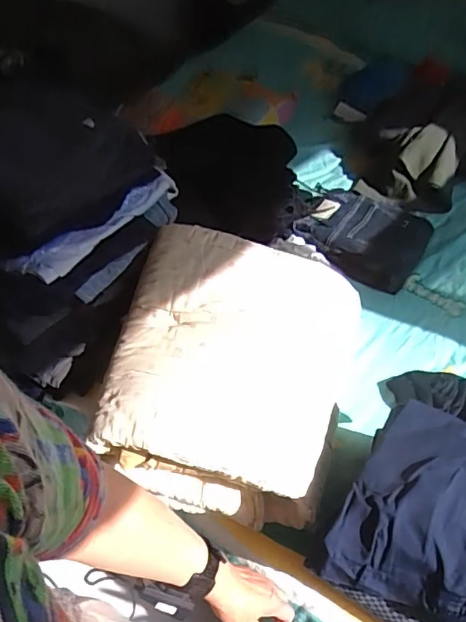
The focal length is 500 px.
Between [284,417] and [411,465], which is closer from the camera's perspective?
[411,465]

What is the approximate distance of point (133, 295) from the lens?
1039 mm

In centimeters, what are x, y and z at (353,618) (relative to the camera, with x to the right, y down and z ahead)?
(21.3, 53.1, 77.2)

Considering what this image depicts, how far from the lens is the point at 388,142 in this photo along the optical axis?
5.225 ft

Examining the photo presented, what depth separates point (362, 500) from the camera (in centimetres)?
70.4

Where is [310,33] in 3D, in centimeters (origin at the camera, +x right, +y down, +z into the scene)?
(30.4, -104.3, 226.6)

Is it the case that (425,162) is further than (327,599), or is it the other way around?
(425,162)

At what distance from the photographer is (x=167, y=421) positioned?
806mm

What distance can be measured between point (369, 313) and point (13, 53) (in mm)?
996

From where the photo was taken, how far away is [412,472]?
2.362 feet

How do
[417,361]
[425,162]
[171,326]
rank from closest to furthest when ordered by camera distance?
1. [171,326]
2. [417,361]
3. [425,162]

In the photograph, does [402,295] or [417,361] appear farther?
[402,295]

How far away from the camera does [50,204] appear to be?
0.865m

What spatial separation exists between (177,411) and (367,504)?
0.339 meters

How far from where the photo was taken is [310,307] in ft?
3.363

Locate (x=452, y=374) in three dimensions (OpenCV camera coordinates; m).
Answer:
(0.479, 0.144, 1.084)

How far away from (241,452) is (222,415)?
74 mm

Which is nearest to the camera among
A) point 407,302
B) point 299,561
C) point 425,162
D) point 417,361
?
point 299,561

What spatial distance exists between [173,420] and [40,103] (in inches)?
25.97

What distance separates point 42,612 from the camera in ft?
0.667

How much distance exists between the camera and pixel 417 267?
1318mm

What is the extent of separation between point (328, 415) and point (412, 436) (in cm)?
16.6

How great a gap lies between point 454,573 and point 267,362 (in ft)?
1.505
